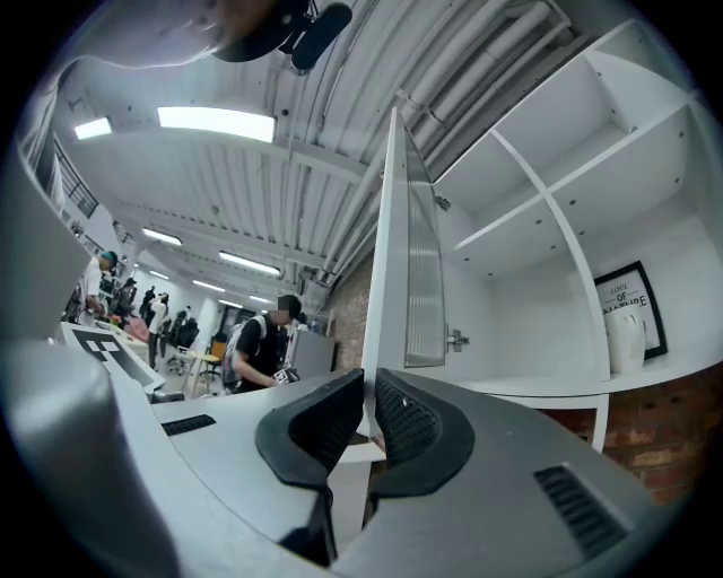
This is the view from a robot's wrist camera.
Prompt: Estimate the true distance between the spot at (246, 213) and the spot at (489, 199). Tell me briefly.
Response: Roughly 2.84 metres in a straight line.

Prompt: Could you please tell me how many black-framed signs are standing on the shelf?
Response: Just one.

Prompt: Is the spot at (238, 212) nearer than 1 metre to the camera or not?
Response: no

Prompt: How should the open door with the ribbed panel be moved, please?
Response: Swing it gently on its hinges.

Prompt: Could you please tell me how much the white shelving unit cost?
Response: Sorry, the photo doesn't show its price.

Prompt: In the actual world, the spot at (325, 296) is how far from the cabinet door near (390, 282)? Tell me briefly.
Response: Around 3.71 metres.

